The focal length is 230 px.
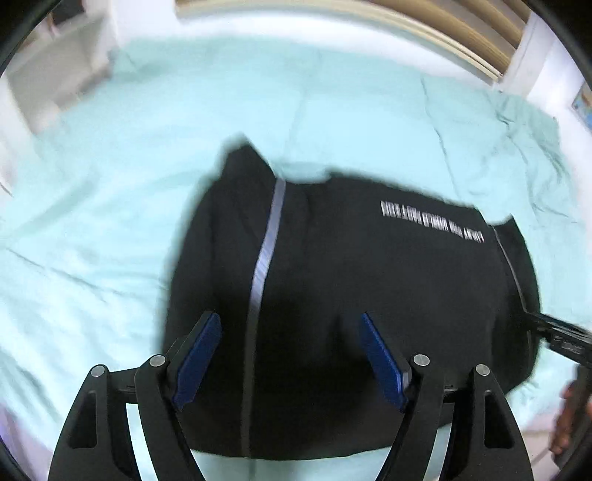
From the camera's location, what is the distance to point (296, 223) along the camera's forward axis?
20.6cm

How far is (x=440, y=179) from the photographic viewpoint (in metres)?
0.407

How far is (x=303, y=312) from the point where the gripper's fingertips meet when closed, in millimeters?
34

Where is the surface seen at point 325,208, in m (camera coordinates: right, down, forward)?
(0.033, -0.041, 0.217)

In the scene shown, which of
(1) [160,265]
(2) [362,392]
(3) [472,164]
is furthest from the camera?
(3) [472,164]

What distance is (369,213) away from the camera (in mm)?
212

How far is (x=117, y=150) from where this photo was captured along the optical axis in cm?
37.7

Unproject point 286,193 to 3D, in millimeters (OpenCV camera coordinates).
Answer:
(-5, -57, 226)

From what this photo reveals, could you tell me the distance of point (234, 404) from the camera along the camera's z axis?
129 millimetres

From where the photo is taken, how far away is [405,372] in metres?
0.066

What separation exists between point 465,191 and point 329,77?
0.523 meters

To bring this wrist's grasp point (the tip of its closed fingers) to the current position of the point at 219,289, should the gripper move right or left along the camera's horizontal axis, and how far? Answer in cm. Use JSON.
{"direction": "left", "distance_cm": 5.7}

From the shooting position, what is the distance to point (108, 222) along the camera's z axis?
11.95 inches

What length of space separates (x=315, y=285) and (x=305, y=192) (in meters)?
0.106

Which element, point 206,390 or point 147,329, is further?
point 147,329

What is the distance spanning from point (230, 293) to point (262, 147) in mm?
308

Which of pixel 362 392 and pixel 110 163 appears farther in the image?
pixel 110 163

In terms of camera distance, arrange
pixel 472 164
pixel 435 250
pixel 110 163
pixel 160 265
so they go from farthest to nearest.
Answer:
pixel 472 164 → pixel 110 163 → pixel 160 265 → pixel 435 250

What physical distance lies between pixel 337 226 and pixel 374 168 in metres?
0.256

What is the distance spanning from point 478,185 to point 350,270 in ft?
1.786

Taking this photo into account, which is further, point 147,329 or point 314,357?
point 147,329

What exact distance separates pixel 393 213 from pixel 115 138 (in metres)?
0.630

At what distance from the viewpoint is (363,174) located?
0.378 meters

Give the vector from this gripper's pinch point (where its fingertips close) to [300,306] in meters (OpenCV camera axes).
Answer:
(0.006, 0.006, 0.034)

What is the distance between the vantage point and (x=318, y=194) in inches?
9.01

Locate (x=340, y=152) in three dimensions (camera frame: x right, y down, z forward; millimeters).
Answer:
(92, -184, 396)

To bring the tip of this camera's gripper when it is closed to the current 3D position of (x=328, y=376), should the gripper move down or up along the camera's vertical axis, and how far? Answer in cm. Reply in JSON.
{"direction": "down", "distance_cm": 5.1}
